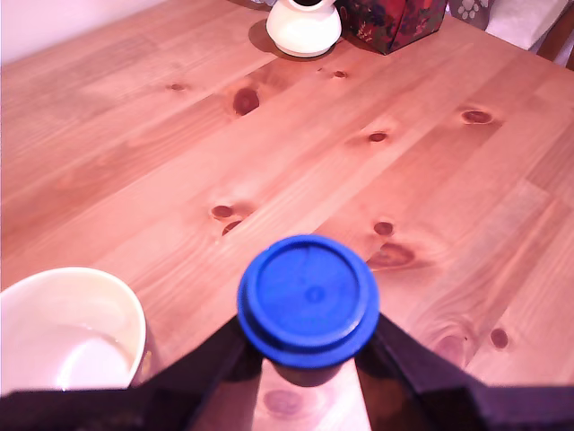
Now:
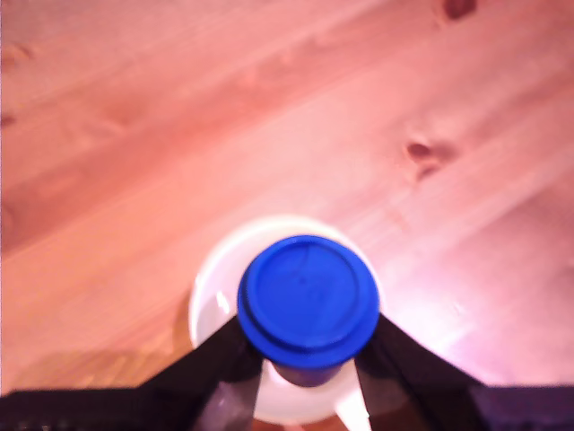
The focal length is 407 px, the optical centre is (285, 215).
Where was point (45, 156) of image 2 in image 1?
out of view
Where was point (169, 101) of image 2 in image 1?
out of view
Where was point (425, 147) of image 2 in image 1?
[227, 207]
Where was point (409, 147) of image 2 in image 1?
[214, 210]
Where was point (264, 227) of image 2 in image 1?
[31, 277]
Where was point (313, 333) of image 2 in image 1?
moved
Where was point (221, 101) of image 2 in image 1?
[38, 203]
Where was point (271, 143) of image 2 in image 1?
[86, 228]
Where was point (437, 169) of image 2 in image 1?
[238, 222]
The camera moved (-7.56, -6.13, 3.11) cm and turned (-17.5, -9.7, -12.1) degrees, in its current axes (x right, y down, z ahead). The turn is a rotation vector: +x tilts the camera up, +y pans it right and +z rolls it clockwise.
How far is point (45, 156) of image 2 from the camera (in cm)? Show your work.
Same point in image 1: out of view, so can't triangulate
Depth by eye ≈ 27.9 cm
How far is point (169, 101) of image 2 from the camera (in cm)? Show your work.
Same point in image 1: out of view, so can't triangulate
Depth by eye ≈ 29.3 cm
